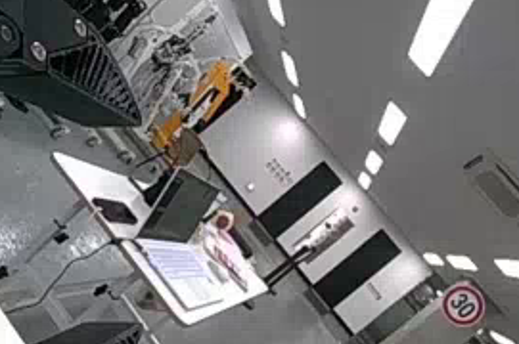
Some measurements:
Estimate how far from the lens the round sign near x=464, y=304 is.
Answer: 448.9 centimeters
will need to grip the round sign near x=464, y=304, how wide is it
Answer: 43.7 centimeters
